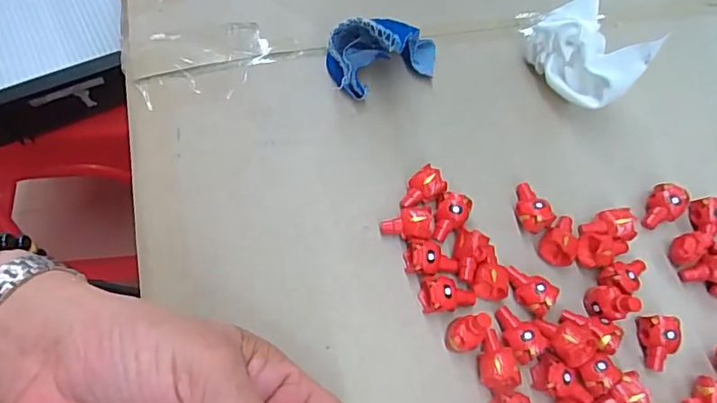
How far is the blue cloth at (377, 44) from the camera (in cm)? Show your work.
Edges: (325, 58), (435, 58)
Physical span ≈ 6.0 cm
Span in the image = 435 - 325 = 110 px
Focal length ≈ 530 px
Distance from the camera = focal length * physical span / span in the image = 530 * 6.0 / 110 = 28.9 cm
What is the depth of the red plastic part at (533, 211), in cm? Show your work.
Edges: (528, 183), (528, 233)
Physical span ≈ 2.5 cm
Span in the image = 233 - 183 = 50 px
Distance from the camera = focal length * physical span / span in the image = 530 * 2.5 / 50 = 26.5 cm
